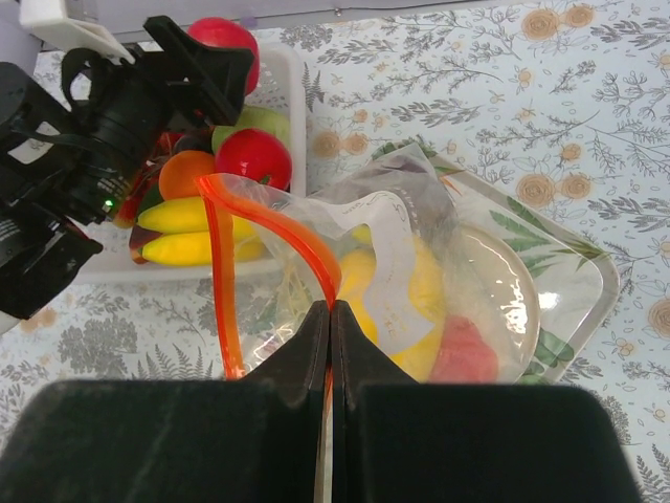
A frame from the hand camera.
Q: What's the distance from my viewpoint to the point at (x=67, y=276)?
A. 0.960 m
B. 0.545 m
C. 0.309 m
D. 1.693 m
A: C. 0.309 m
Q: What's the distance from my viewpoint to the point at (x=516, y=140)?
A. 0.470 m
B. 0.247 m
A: A. 0.470 m
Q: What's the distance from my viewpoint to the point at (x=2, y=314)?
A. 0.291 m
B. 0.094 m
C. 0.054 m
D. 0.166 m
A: A. 0.291 m
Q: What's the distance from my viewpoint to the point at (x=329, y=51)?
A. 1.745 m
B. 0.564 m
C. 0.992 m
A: B. 0.564 m
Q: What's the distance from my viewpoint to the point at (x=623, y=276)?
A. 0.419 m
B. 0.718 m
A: A. 0.419 m
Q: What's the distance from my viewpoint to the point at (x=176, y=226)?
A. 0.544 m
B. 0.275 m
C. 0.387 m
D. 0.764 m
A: C. 0.387 m
